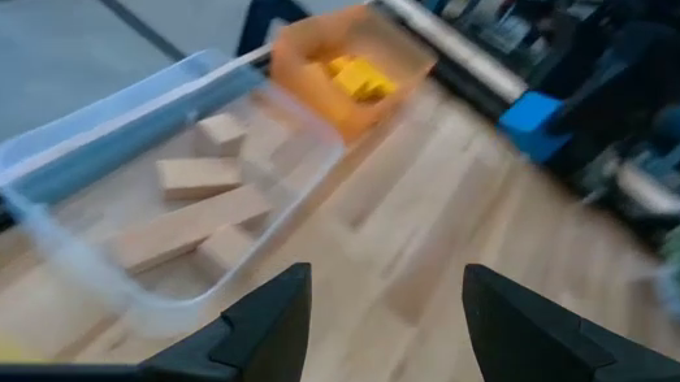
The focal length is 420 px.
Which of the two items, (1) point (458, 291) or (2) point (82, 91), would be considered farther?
(2) point (82, 91)

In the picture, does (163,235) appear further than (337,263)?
No

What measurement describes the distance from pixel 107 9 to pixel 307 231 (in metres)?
1.746

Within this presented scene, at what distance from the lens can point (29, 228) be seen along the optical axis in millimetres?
255

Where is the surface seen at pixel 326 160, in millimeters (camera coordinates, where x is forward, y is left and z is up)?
(431, 13, 30)

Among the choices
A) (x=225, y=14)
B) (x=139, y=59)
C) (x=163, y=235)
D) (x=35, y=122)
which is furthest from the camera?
(x=225, y=14)

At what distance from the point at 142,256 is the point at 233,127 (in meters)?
0.135

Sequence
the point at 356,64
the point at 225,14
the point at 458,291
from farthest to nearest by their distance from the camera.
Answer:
the point at 225,14 > the point at 356,64 > the point at 458,291

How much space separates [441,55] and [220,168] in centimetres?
43.7

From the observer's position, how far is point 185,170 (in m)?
0.340

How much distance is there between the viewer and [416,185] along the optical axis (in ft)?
1.530

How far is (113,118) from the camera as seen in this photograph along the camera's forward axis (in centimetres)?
29.8

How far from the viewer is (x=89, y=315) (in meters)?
0.267

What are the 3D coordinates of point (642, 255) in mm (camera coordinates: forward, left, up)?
(563, -423, -90)

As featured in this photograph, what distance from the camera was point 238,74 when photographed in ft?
1.263

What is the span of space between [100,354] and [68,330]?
0.081 feet

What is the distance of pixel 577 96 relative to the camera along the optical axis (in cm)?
24.3

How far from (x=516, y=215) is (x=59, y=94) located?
143.4 cm

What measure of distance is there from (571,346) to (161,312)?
0.276 meters

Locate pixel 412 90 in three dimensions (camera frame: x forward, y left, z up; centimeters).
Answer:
(54.2, -9.4, 12.8)

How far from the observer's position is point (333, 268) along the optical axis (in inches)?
14.11

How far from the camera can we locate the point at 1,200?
0.276 metres

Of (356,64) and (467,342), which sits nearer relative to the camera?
(467,342)
